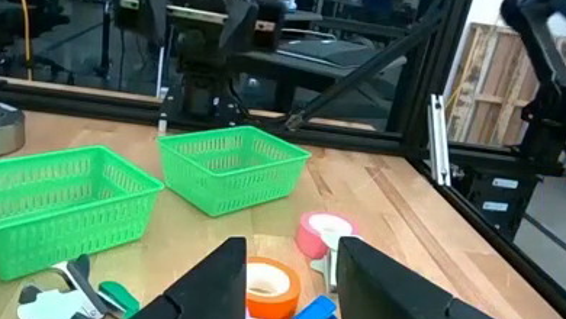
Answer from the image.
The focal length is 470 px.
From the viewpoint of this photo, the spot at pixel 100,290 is 33.1 cm away.
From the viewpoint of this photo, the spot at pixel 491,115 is 357.2 cm away.
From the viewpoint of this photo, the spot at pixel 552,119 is 81.1 cm away.
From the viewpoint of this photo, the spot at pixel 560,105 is 78.7 cm away.
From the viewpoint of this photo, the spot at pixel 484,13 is 317.8 cm away.
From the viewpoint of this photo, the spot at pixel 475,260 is 52.8 cm away.
